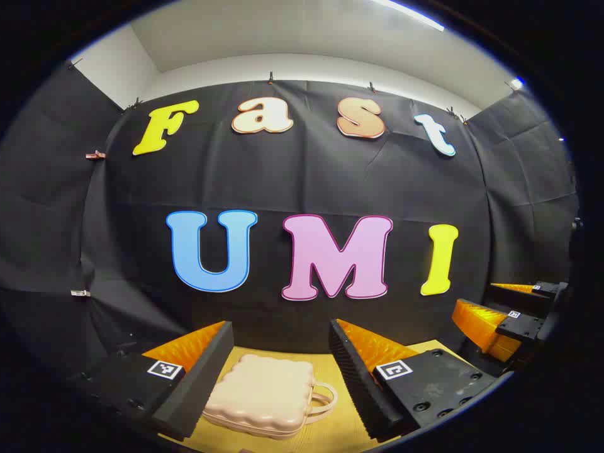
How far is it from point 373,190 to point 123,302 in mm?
1043

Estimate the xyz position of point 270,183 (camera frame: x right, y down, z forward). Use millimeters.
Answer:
(-96, -152, 603)

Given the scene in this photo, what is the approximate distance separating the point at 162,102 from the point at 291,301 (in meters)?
1.102

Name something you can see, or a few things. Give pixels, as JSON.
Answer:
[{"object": "wooden table", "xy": [342, 431]}, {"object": "small pale pink suitcase", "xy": [263, 394]}]

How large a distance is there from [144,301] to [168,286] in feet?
0.550

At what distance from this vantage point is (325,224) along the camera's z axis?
1.993 feet

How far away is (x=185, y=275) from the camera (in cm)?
56.2

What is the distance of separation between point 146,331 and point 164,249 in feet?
1.399

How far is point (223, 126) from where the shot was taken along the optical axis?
59.9 centimetres

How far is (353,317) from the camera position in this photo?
60.6 cm

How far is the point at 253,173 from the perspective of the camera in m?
0.600

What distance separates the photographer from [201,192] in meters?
0.579

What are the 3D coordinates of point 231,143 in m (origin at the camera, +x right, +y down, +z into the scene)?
(-0.230, -0.324, 0.598)

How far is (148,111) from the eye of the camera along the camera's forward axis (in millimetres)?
571

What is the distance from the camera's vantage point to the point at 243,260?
582 millimetres
